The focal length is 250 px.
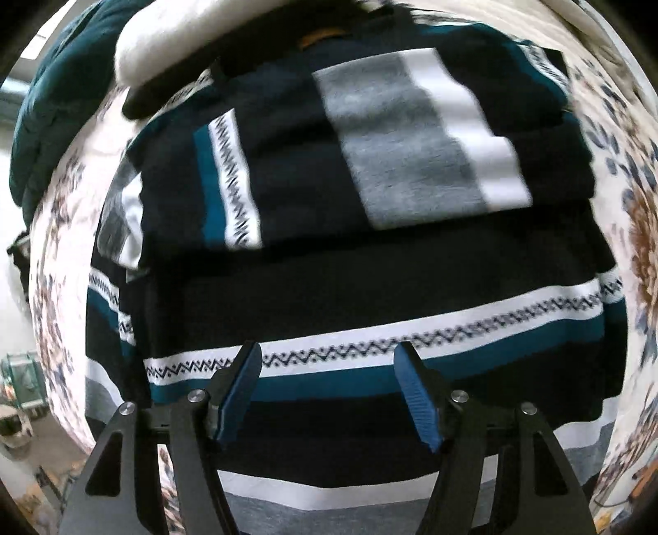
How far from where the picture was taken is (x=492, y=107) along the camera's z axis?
0.346 ft

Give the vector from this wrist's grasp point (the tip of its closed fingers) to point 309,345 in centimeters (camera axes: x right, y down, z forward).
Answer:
(-1.1, 0.1, 1.1)

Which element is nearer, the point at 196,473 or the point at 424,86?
the point at 196,473

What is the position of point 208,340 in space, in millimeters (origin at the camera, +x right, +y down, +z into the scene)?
(-81, 42, 154)

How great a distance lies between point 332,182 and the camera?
5.27 inches

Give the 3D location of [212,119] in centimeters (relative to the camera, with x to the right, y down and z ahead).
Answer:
(-8.7, -12.1, 15.0)

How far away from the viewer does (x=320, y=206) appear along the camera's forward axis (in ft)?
0.448

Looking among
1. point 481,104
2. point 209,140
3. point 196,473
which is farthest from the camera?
point 209,140

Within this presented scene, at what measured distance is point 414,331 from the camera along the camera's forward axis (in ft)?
0.419

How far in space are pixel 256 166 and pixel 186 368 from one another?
15.1cm

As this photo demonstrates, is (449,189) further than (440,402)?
Yes

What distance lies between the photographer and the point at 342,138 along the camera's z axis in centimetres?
13.1

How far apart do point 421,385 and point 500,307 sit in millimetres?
78

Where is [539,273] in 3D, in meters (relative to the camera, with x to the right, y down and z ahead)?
(0.127, -0.003, 0.111)

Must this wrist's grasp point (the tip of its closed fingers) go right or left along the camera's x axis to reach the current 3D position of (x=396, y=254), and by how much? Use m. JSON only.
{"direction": "right", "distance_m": 0.036}

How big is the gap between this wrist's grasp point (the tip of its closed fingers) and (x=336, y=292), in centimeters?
3.0

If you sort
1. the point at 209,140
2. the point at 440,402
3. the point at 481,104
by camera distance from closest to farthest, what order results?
the point at 440,402, the point at 481,104, the point at 209,140

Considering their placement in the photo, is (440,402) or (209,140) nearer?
(440,402)

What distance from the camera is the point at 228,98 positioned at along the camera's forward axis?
147 mm

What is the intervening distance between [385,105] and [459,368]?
0.157m

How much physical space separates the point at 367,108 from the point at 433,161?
0.164ft

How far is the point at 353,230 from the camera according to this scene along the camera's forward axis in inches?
5.32

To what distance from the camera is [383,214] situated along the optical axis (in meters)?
0.131

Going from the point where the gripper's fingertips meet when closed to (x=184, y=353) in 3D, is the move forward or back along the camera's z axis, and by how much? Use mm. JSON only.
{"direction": "forward", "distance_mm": 30}

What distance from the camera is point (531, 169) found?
10.6 centimetres

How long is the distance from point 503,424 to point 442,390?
0.089 feet

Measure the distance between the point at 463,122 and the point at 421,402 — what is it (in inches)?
5.89
